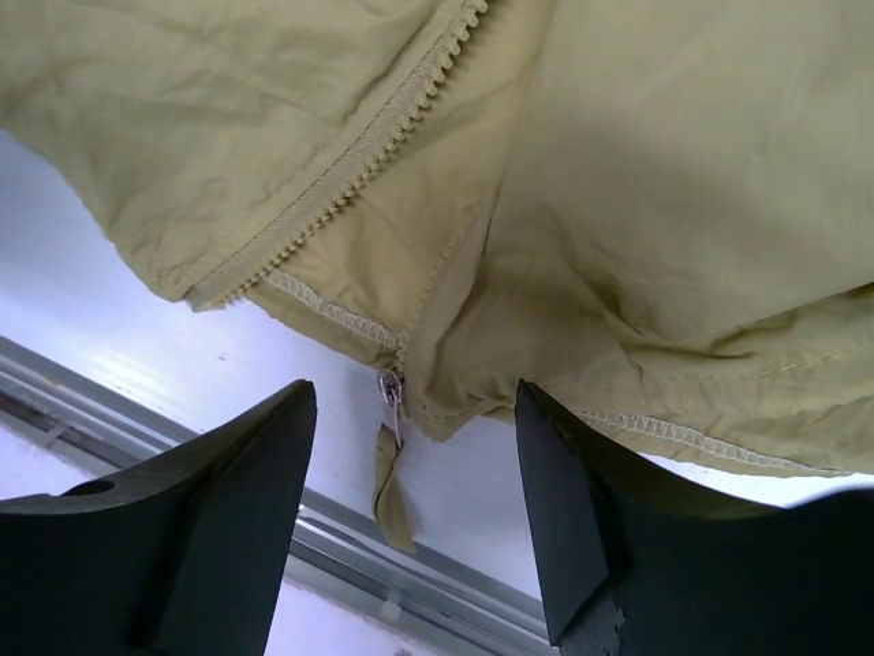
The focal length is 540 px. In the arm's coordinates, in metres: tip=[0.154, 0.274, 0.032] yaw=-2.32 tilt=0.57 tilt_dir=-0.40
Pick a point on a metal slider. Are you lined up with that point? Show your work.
Metal slider: pixel (393, 388)
Where the gripper would land: (423, 380)
Gap right in the picture ≈ -0.009 m
Gap up in the picture ≈ -0.006 m
Picture right, in the arm's axes = (cos(yaw), sin(yaw)) = (cos(-2.32), sin(-2.32)) = (-0.681, -0.732)
Picture up, in the arm's axes = (-sin(yaw), cos(yaw)) = (0.732, -0.681)
Move = gap right × picture right + gap up × picture up = -0.009 × (-0.681, -0.732) + (-0.006) × (0.732, -0.681) = (0.002, 0.011) m
Target = tip + move = (0.154, 0.274) + (0.002, 0.011) = (0.156, 0.285) m
Length of the move = √(0.002² + 0.011²) = 0.011 m
Lined up (within 0.02 m)? 0.011 < 0.02, so yes
